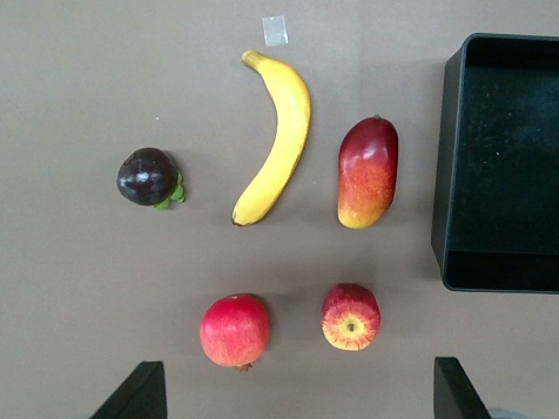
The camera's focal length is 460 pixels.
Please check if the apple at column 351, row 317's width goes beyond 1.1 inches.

yes

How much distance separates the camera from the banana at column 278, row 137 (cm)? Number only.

48.4

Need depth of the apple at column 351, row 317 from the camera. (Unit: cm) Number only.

48.6

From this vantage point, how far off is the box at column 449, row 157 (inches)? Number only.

17.3

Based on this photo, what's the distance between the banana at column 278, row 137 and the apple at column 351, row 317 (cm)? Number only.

20.7

